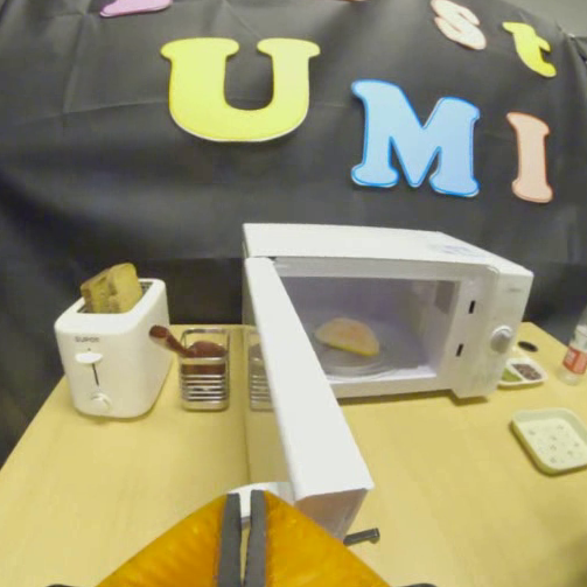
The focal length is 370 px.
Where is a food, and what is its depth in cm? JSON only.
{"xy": [349, 336], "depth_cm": 61.1}
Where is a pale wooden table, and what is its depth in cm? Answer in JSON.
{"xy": [110, 486], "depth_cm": 40.3}
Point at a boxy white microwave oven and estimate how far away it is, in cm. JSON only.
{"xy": [413, 307], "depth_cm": 63.9}
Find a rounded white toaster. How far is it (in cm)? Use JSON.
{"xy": [112, 356], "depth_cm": 46.8}
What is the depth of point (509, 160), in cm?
73.1
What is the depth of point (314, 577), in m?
0.077
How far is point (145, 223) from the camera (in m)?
0.699
